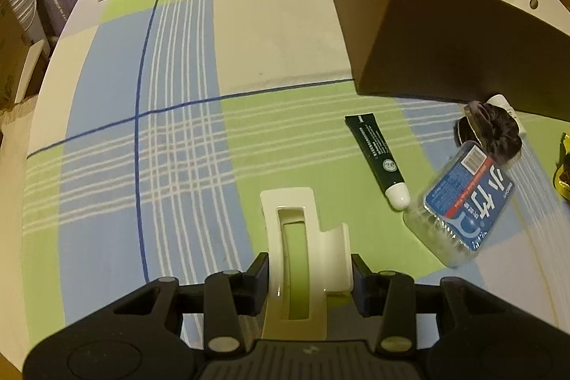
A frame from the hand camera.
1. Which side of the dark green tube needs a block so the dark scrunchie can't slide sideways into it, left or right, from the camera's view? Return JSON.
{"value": "right"}
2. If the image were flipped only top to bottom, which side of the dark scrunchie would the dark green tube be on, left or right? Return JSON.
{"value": "left"}
